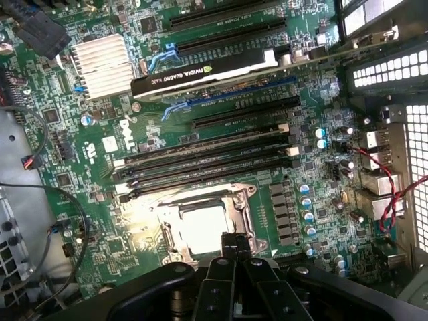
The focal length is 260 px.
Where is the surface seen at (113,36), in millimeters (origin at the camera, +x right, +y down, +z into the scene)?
(-79, -100, 207)

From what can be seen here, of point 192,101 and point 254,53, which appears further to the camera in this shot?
point 192,101

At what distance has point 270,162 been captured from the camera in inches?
8.96

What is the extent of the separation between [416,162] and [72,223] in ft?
0.961

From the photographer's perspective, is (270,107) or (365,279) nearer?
(270,107)

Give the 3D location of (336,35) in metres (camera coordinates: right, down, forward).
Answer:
(0.099, -0.103, 0.209)

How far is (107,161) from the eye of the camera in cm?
23.8

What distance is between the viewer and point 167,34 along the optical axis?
215 mm

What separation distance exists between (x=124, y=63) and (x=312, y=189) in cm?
19.4

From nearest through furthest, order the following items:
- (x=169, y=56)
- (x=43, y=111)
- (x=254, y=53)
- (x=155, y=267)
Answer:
1. (x=254, y=53)
2. (x=169, y=56)
3. (x=43, y=111)
4. (x=155, y=267)

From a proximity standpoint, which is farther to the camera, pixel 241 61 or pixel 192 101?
pixel 192 101

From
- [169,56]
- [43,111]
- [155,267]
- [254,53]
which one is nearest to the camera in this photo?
[254,53]

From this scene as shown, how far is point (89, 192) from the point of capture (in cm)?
24.5

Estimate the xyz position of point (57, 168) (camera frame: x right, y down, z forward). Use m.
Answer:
(-0.144, 0.005, 0.241)

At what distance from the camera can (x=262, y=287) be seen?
0.086 metres

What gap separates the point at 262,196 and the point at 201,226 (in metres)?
0.061

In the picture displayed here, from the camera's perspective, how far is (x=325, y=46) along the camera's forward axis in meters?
0.211

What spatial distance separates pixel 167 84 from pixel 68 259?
228mm

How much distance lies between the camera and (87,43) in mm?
208

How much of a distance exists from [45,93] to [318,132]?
23.6 cm

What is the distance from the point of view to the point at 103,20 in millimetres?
215

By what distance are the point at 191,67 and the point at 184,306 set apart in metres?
0.122

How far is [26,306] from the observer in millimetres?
259
